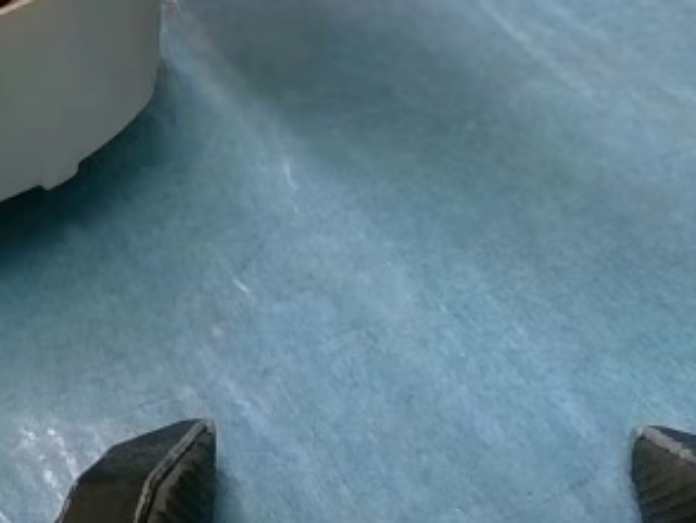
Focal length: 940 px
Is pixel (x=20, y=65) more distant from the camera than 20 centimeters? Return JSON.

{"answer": false}

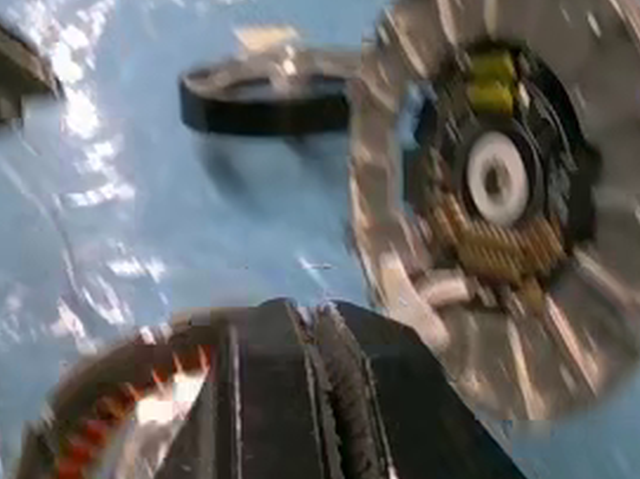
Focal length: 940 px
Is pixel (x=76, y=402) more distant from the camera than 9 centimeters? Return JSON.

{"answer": true}

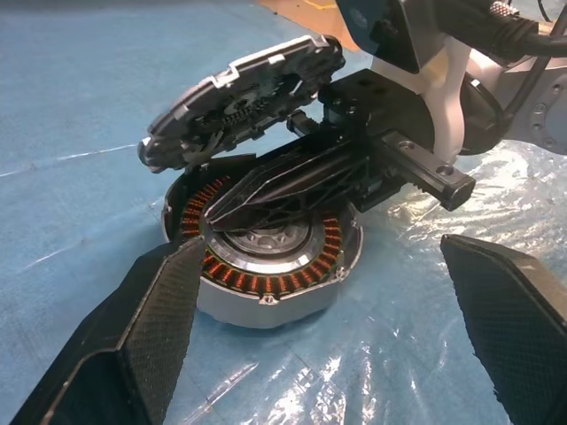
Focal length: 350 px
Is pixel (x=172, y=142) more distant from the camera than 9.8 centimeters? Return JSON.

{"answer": true}

